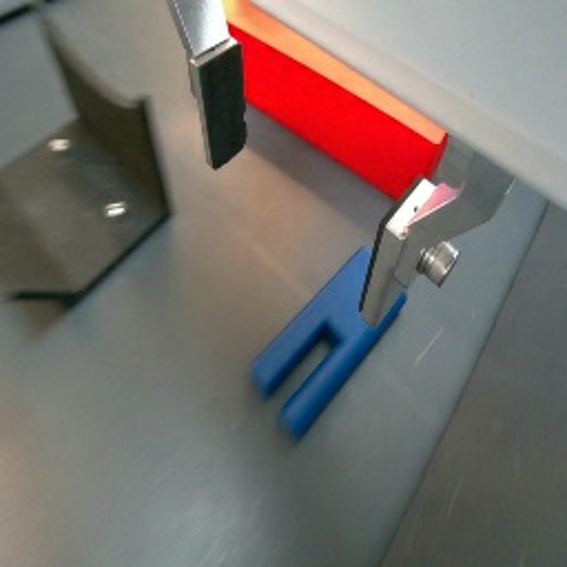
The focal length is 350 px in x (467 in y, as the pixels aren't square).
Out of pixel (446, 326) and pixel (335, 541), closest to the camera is pixel (335, 541).
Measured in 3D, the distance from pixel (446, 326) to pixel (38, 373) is 25.3 cm.
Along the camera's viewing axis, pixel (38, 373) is 20.2 cm out.
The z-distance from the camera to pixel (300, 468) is 18.5 cm.
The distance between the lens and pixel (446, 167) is 28.9 cm.
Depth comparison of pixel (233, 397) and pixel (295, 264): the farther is pixel (295, 264).
